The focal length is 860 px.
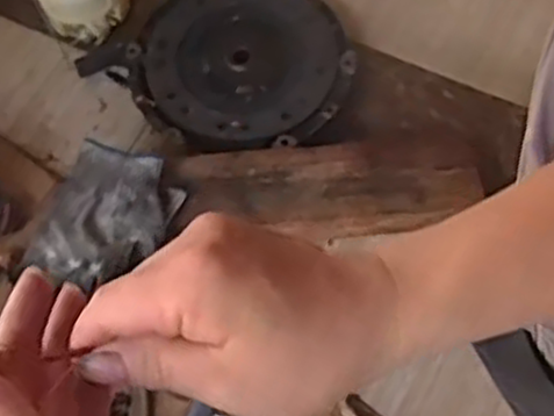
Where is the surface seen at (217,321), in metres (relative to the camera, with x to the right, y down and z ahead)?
(-0.021, 0.040, 0.305)

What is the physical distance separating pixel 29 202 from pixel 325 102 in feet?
1.132

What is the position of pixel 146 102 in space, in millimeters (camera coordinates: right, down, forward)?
(-146, -118, 965)

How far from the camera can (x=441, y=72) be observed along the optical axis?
101.2 cm

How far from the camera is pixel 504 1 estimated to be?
102.2cm

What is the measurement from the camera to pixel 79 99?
1.010m

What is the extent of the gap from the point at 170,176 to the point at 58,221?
4.74 inches

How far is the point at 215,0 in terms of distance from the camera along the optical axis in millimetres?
1007

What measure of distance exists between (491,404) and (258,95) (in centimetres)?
40.5

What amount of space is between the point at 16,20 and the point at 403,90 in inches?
19.11

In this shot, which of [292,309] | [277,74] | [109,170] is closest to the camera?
[292,309]

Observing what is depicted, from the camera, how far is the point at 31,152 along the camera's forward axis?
3.236 feet

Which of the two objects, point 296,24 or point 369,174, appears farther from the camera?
point 296,24

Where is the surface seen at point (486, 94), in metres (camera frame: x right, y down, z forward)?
(0.240, -0.130, 0.995)

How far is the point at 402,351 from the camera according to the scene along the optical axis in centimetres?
31.9

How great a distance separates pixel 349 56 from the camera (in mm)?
976

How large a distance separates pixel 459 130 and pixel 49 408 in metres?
0.715

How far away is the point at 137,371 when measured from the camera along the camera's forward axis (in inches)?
12.77

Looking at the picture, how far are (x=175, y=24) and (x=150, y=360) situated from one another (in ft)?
2.363

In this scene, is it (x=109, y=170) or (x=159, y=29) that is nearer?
(x=109, y=170)

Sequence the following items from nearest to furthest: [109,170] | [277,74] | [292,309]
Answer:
1. [292,309]
2. [109,170]
3. [277,74]

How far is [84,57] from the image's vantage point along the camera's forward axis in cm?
100.0

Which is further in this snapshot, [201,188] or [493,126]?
[493,126]
